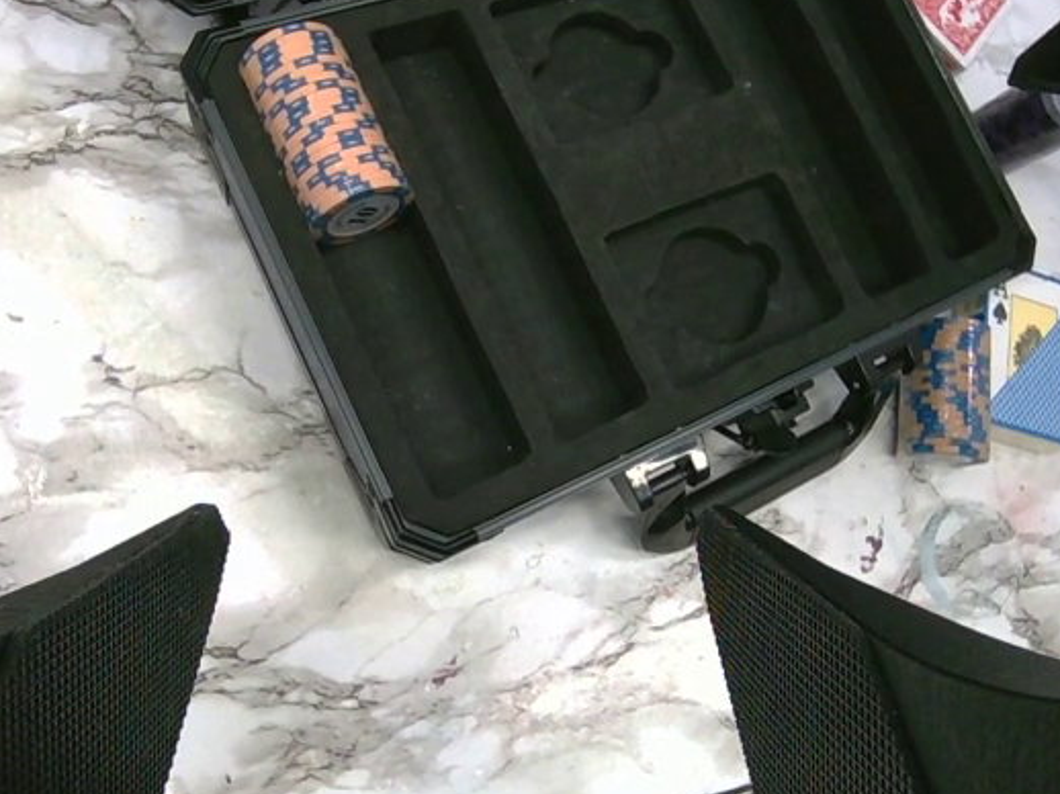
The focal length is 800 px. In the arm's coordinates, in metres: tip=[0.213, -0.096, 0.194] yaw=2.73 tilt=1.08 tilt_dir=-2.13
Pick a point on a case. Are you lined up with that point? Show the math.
Case: at (704, 177)
Spot straight below the gripper: (356, 553)
Error right in the picture ~ 0.132 m
Error up in the picture ~ 0.153 m
Picture right, in the arm's axes = (cos(yaw), sin(yaw)) = (cos(2.73), sin(2.73)) = (-0.916, 0.400)
Picture up, in the arm's axes = (-sin(yaw), cos(yaw)) = (-0.400, -0.916)
Move = error right * picture right + error up * picture up = 0.132 * (-0.916, 0.400) + 0.153 * (-0.400, -0.916) = (-0.182, -0.087) m
Target = tip + move = (0.213, -0.096) + (-0.182, -0.087) = (0.031, -0.183) m
Length of the move = sqrt((-0.182)**2 + (-0.087)**2) = 0.202 m
Lined up (within 0.02 m)? 0.202 >= 0.02, so no
